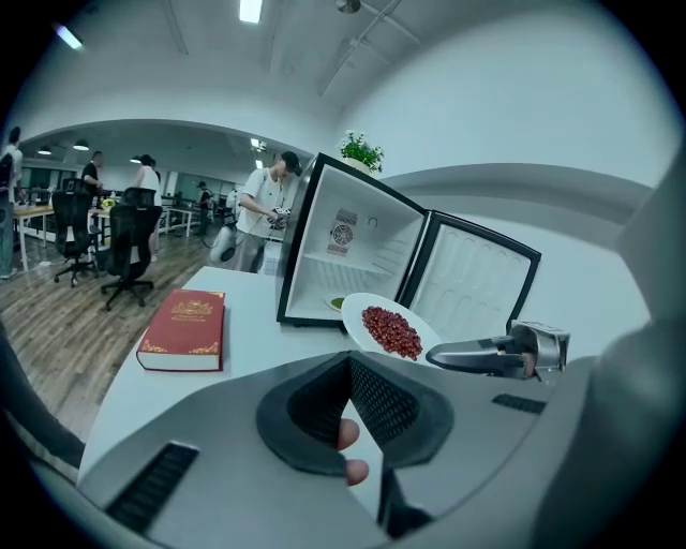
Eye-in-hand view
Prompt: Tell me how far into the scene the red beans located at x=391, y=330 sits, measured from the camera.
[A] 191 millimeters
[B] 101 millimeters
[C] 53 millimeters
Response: A

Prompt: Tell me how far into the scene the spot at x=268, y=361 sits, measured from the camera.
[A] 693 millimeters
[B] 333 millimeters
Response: B

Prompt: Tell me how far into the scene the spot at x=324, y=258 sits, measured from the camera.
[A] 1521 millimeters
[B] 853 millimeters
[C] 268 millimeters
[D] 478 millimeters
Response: D

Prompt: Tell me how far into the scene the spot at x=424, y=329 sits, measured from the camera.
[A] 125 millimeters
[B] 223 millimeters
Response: B

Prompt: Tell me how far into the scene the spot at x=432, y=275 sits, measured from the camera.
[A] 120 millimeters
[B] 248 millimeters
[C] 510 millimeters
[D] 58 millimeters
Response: C

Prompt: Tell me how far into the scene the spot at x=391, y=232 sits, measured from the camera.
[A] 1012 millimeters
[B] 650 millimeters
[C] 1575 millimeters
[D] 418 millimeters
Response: B

